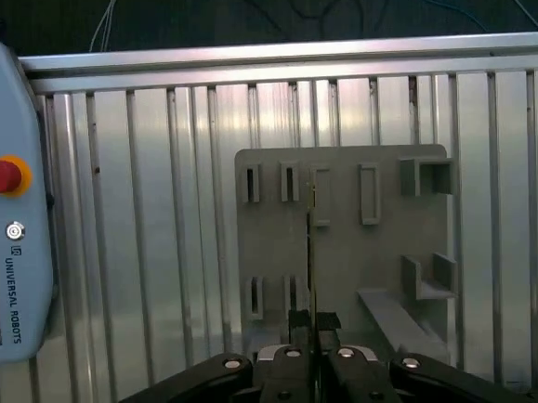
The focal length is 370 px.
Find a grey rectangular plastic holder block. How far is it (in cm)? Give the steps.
Location: (436, 177)
Endpoints: (400, 177), (454, 177)
Span in the image = 454 - 400 = 54 px
Physical span: about 4.7 cm
Distance from the camera = focal length * physical span / span in the image = 370 * 4.7 / 54 = 32.2 cm
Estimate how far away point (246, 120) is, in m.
0.36
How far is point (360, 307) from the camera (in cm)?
36.6
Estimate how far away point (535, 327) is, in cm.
37.9
